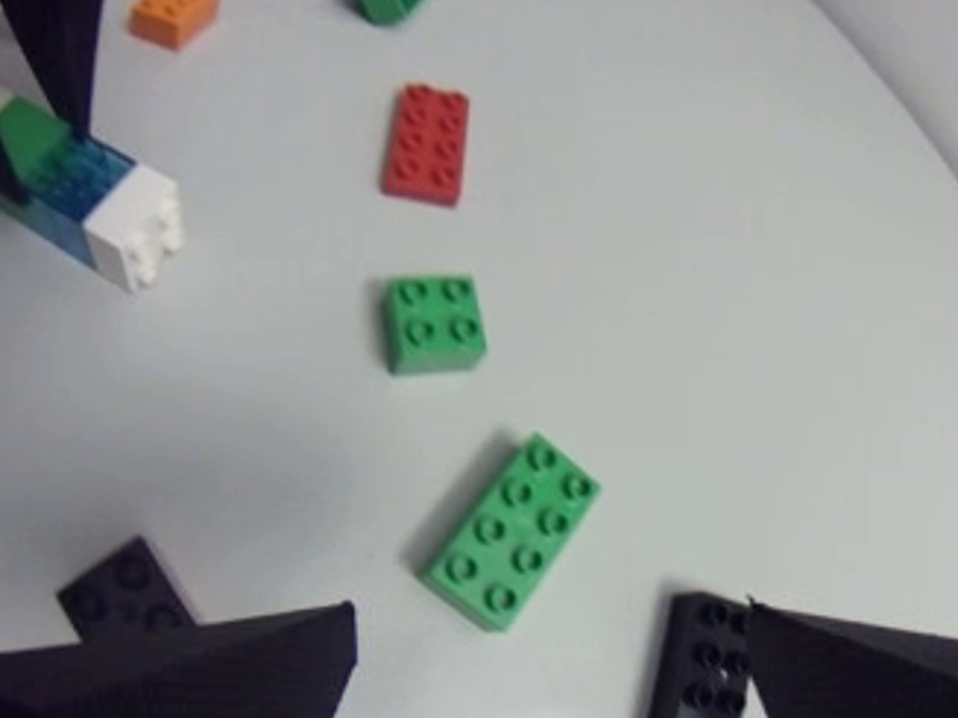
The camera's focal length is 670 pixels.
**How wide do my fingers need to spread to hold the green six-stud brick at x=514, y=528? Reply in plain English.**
My estimate is 31 mm.

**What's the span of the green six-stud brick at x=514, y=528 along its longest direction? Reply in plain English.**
Probably 64 mm.

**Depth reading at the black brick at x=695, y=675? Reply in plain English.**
That's 232 mm.

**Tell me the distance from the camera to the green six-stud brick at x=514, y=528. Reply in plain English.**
Maybe 218 mm.

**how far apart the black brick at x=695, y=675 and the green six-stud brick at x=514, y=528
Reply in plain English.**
Close to 88 mm.

